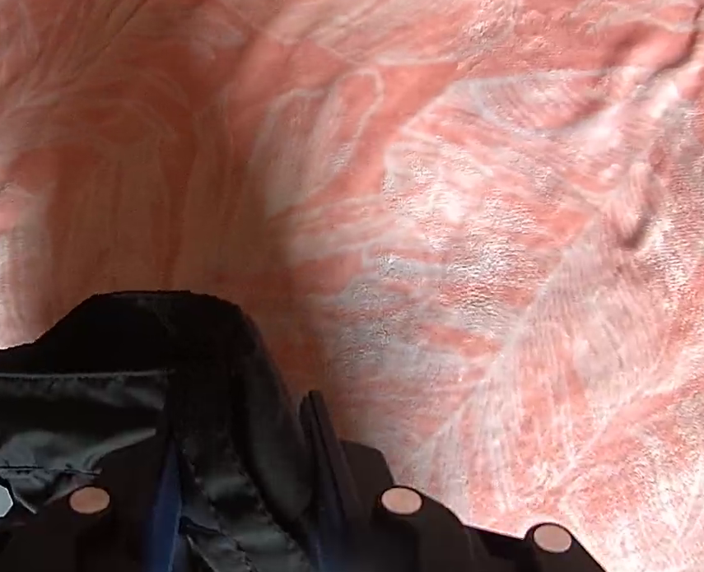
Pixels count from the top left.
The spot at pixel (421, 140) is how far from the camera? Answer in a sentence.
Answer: It's 9.5 inches away.
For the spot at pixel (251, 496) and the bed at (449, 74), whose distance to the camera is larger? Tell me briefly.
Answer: Farther: the bed at (449, 74)
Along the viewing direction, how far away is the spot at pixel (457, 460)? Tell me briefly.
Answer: 9.2 inches, roughly.
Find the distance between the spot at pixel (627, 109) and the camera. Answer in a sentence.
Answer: That's 9.4 inches.
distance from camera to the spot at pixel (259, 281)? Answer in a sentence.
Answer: The camera is 9.6 inches from the spot at pixel (259, 281).
